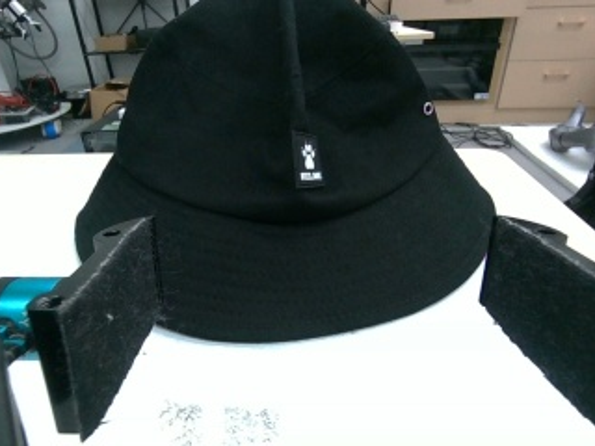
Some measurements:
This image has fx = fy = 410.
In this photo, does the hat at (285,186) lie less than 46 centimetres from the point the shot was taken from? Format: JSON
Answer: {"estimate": true}
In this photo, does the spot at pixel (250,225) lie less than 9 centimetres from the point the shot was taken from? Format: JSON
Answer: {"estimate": false}
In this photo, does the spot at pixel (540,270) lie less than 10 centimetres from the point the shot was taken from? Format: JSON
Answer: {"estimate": true}
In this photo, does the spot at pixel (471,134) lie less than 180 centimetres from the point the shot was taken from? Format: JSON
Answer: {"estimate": false}
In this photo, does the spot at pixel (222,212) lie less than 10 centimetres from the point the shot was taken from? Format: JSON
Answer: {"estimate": false}
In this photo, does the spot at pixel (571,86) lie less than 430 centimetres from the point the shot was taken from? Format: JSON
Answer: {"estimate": true}
